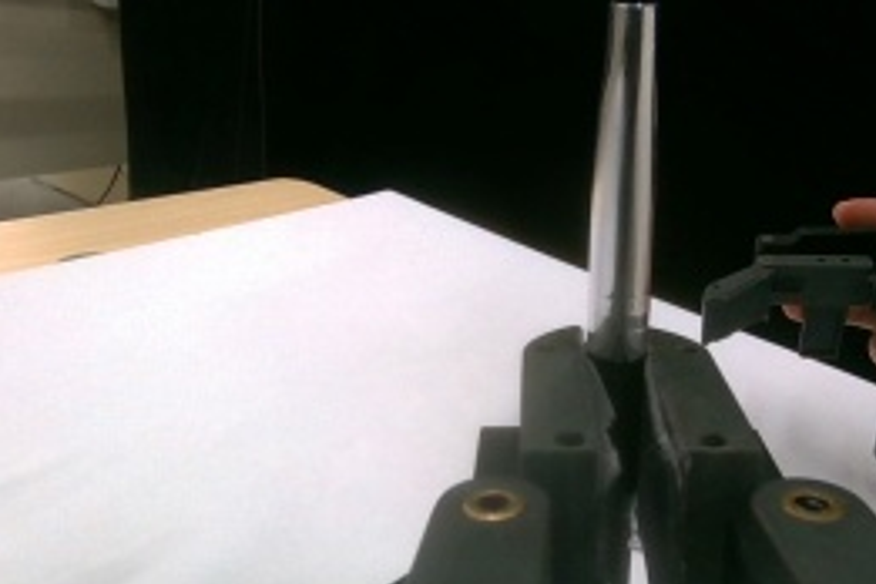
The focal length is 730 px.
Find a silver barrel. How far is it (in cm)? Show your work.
Pixel: (622, 196)
Edges: (615, 361), (631, 5)
Size in pixels = sqrt((631 - 615)^2 + (361 - 5)^2) = 356 px
Actual size: about 4.3 cm
Distance = focal length * actual size / size in pixels = 730 * 4.3 / 356 = 8.8 cm
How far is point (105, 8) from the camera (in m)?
1.550
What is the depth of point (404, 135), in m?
1.325
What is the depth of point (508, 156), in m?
1.234
